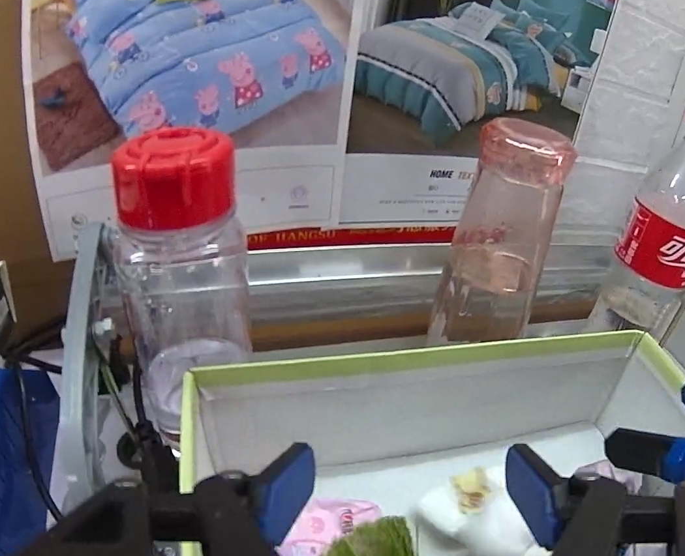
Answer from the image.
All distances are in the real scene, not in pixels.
range the spot at (x=314, y=386) to the spot at (x=411, y=489) ... 9.4cm.
range to the spot at (x=411, y=489) ... 26.4cm.
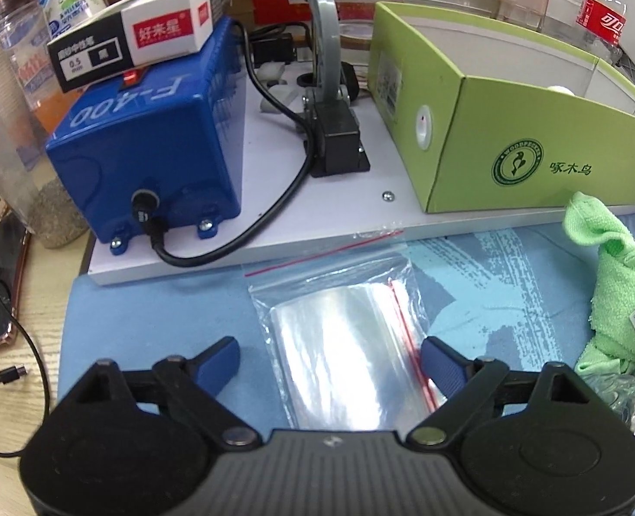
range the spot at (x=497, y=513) to the spot at (x=480, y=164) ... 15.7cm.
range to the spot at (x=372, y=246) ... 18.5cm.
